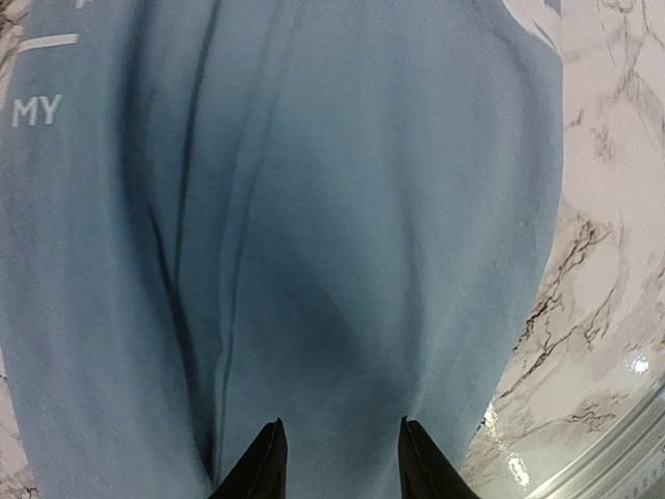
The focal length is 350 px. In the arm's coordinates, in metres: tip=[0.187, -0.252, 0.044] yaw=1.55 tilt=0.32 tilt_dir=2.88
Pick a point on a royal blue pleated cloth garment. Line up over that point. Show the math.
Royal blue pleated cloth garment: at (277, 208)
Spot straight below the gripper: (335, 387)
Error right in the picture ≈ -0.018 m
Error up in the picture ≈ 0.067 m
Picture right, in the arm's axes = (cos(yaw), sin(yaw)) = (cos(1.55), sin(1.55)) = (0.021, 1.000)
Picture up, in the arm's axes = (-sin(yaw), cos(yaw)) = (-1.000, 0.021)
Move = error right · picture right + error up · picture up = -0.018 · (0.021, 1.000) + 0.067 · (-1.000, 0.021) = (-0.067, -0.017) m
Goal = tip + move = (0.187, -0.252) + (-0.067, -0.017) = (0.120, -0.269) m
Distance to move = √((-0.067)² + (-0.017)²) = 0.069 m
Lined up to begin with (within 0.02 m)? 0.069 ≥ 0.02, so no
